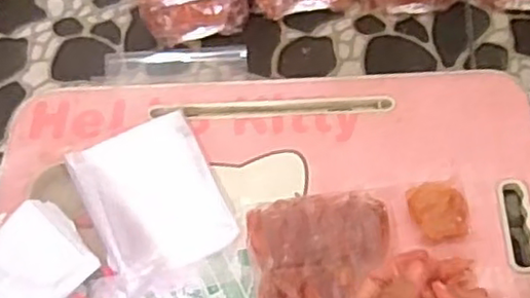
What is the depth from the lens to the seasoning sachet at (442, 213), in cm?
68.5
